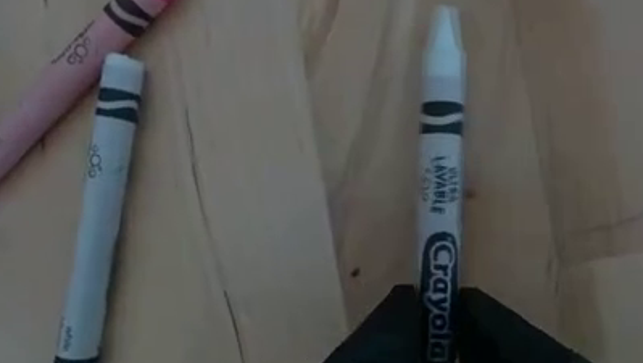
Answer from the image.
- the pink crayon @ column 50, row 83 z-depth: 131 mm.
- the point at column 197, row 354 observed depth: 123 mm.
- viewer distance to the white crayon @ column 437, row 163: 106 mm.
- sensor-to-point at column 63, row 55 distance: 130 mm.
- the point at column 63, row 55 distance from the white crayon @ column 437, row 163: 89 mm.
